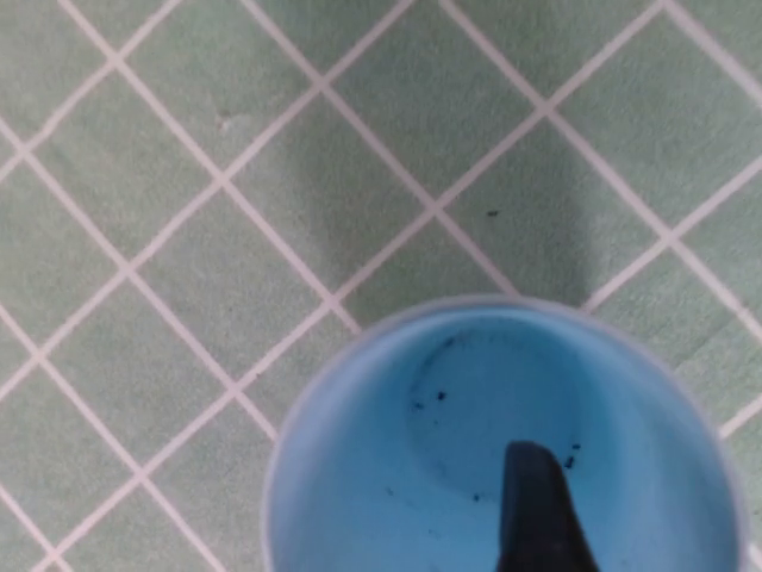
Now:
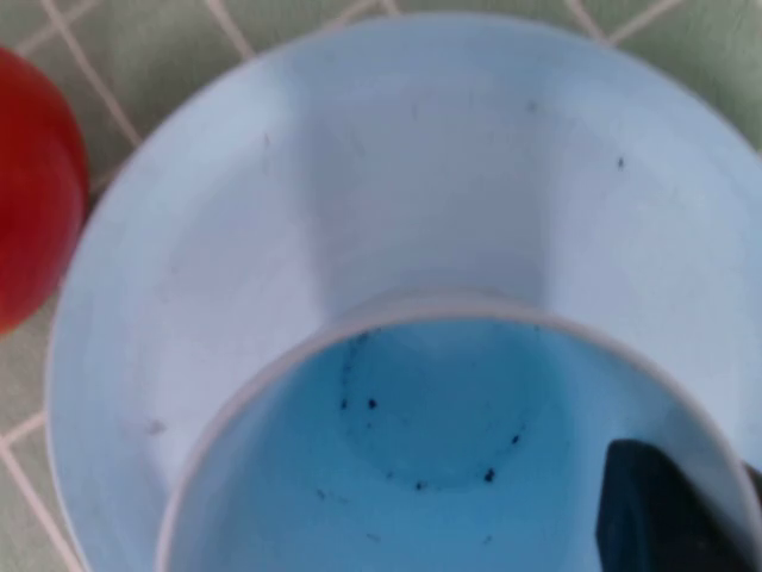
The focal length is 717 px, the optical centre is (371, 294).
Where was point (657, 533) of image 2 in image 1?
on the gripper
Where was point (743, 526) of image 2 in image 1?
on the gripper
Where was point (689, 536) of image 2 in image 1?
on the gripper
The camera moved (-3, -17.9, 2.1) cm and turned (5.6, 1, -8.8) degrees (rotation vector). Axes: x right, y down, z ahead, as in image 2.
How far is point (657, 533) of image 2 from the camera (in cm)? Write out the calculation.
Match in image 1: it moves with the camera, so can't triangulate
Depth by eye ≈ 8.4 cm
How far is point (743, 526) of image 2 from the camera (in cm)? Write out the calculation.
Match in image 1: it moves with the camera, so can't triangulate
Depth by eye ≈ 9.0 cm
